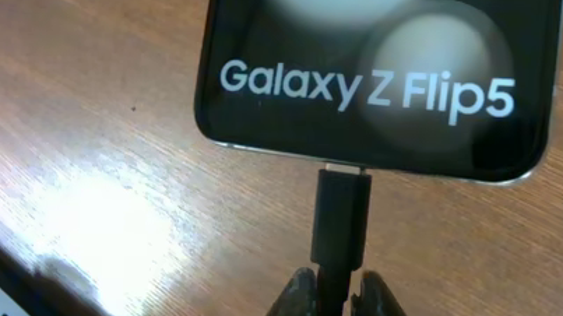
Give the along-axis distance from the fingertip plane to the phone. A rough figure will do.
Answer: about 18 mm
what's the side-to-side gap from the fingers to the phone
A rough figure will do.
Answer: 8 mm to the right
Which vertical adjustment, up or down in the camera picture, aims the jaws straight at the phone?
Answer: up
